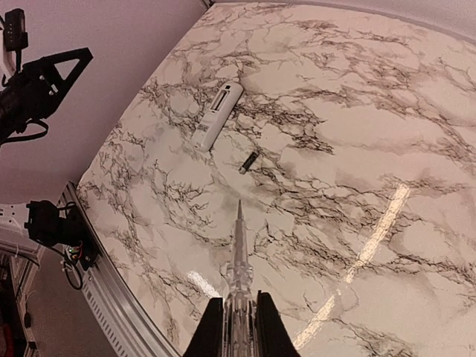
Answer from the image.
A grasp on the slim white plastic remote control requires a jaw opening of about 3.9 centimeters.
